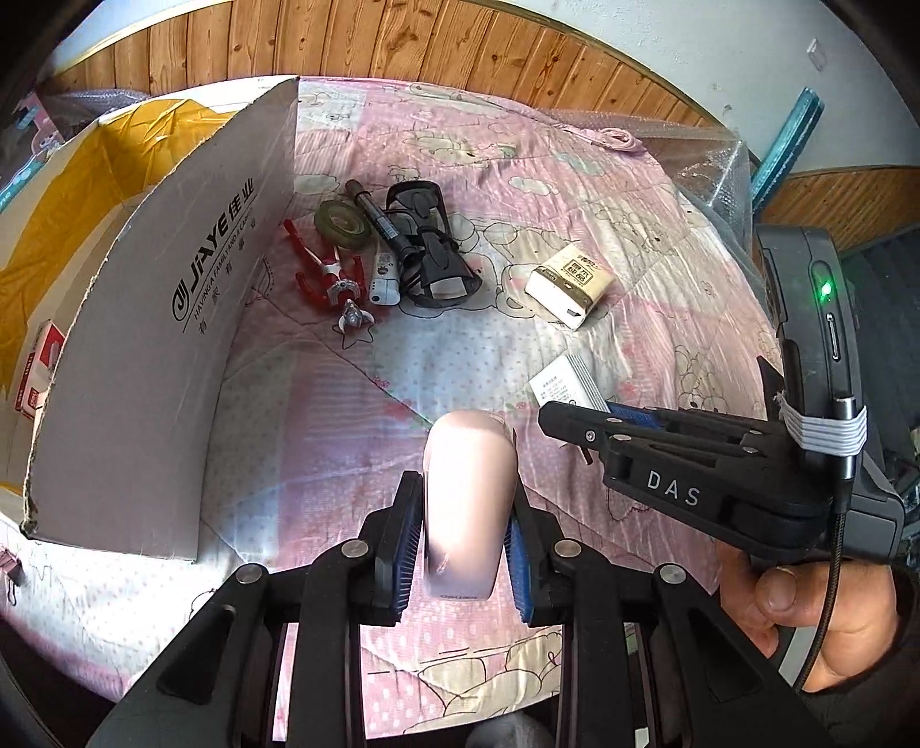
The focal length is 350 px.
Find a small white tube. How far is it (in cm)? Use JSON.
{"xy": [386, 282], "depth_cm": 22.1}
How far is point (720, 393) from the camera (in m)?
0.304
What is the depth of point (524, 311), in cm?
26.7
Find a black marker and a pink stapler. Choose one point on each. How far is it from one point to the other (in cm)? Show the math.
Black marker: pixel (377, 222), depth ≈ 24.5 cm
Pink stapler: pixel (469, 495), depth ≈ 8.7 cm
Offset in the image plane ≈ 16.9 cm
Depth offset = 24.5 - 8.7 = 15.8 cm
Distance = √(offset in the image plane² + depth offset²) = √(16.9² + 15.8²) = 23.1 cm
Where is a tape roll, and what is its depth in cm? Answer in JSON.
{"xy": [342, 225], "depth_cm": 24.4}
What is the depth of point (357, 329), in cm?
21.9
